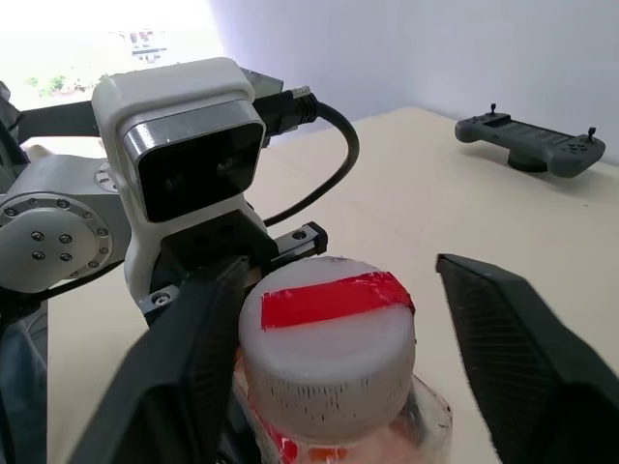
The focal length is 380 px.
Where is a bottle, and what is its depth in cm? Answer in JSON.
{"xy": [327, 391], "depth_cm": 7.7}
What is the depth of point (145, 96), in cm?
11.3
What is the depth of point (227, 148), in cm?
12.4
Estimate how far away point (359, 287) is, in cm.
8.8
